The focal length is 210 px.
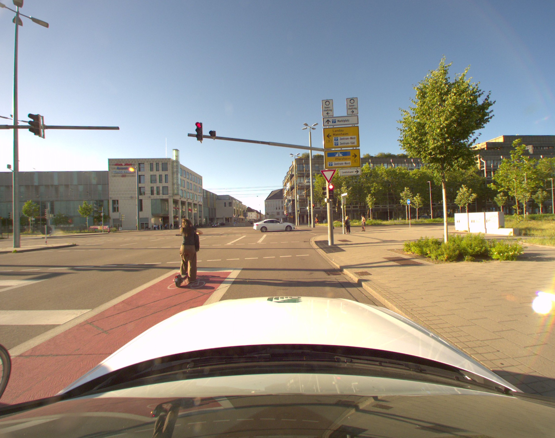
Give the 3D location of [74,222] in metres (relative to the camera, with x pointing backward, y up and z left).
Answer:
(-59.57, -1.41, 59.45)

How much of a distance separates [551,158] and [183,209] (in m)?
112

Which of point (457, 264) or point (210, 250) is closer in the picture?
point (457, 264)

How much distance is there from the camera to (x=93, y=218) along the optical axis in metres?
56.2

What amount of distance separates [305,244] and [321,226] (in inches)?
726

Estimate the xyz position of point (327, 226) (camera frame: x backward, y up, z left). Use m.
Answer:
(-29.76, -1.27, -6.68)

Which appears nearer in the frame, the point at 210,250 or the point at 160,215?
the point at 210,250

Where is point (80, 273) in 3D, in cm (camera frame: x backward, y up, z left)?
(-602, -161, 583)

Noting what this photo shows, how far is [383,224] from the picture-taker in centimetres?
2975

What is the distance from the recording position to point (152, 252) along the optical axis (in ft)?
33.2

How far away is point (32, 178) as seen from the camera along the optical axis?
193ft

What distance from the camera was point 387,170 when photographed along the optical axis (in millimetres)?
57295

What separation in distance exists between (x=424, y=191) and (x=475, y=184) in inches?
765

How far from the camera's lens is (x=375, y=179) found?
2351 inches

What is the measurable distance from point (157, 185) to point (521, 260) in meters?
71.2

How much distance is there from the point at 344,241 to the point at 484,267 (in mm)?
7246

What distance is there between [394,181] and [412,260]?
201 feet

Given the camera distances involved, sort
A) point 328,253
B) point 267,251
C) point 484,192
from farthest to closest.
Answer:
1. point 484,192
2. point 267,251
3. point 328,253

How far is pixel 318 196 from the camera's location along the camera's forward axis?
59256 millimetres

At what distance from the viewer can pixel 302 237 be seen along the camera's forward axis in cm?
1606

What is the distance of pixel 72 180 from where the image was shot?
5962cm

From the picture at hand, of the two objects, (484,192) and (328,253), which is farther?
(484,192)

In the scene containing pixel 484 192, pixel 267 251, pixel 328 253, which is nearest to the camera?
pixel 328 253
